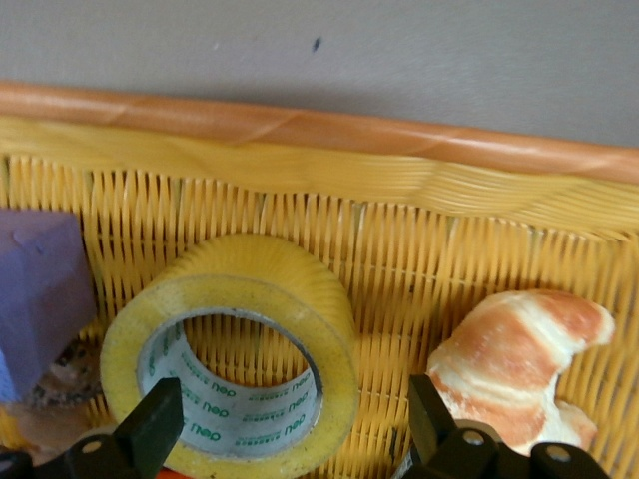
If air were blown at the yellow basket located at (431, 219) from the photo's middle outward, which way would the yellow basket located at (431, 219) be pushed, right or left? Return JSON.
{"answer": "right"}
Looking at this photo's reflection in a mirror, which side of the picture is the yellow basket located at (431, 219) on, left or right? Return JSON.
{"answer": "left"}
